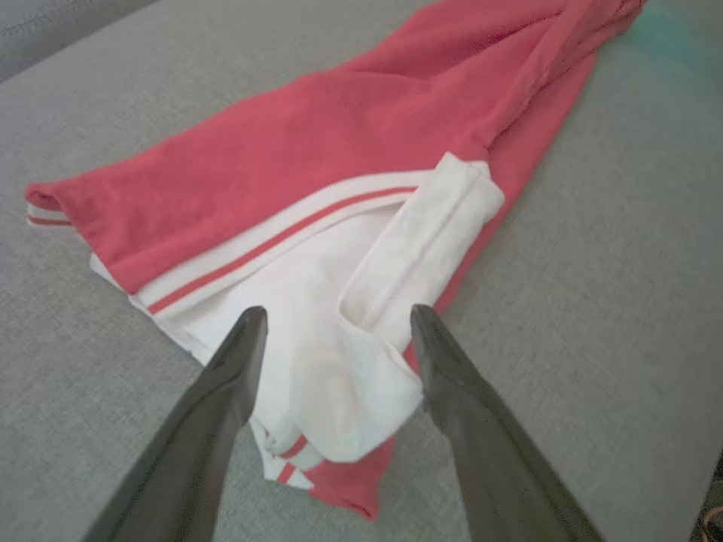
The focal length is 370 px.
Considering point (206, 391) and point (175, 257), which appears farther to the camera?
point (175, 257)

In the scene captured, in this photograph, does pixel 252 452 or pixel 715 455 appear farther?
pixel 715 455

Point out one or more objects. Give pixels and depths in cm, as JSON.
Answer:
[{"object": "white panel", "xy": [315, 286], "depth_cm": 13.9}]

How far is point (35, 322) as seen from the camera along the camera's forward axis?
0.144 metres

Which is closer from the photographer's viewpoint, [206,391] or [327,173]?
[206,391]

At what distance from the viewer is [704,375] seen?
0.177m

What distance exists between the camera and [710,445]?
0.539 ft

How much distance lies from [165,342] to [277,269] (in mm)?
55

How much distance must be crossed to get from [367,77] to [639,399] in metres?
0.204

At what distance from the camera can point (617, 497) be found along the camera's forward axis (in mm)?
146

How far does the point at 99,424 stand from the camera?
12.9 centimetres

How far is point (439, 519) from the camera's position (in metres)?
0.132

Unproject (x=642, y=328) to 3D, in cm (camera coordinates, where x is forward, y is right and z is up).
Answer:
(17.9, 13.4, -2.8)

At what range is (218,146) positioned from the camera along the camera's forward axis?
0.167 meters

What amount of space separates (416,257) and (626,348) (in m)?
0.114

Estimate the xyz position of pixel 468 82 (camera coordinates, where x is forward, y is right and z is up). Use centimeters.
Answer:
(21.2, 5.9, 10.5)

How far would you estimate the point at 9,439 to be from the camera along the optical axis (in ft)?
0.404

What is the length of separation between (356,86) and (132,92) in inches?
5.35
